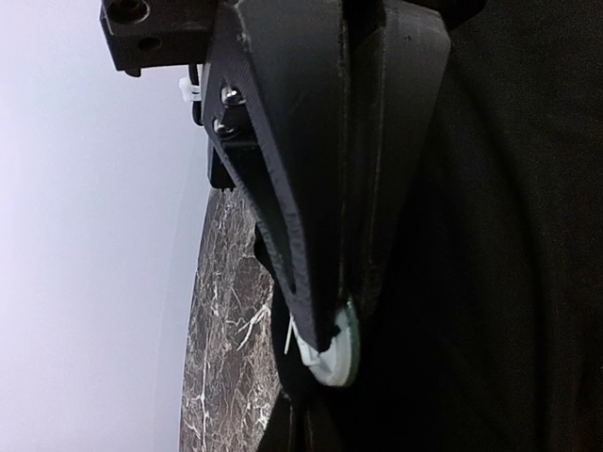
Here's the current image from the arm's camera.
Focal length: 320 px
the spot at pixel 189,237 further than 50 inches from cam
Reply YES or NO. NO
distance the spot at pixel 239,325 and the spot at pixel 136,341 Approximately 9 inches
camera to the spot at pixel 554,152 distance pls Approximately 6 inches
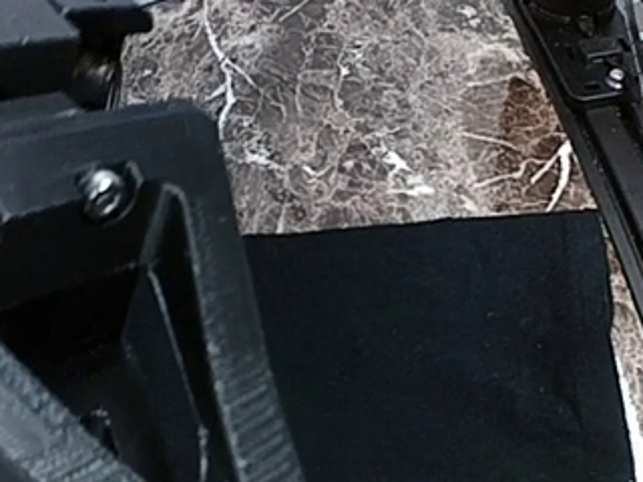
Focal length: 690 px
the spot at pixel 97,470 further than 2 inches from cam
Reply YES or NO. YES
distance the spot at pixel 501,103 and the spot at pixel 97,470 Approximately 16 inches
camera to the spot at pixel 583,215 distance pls Approximately 15 inches
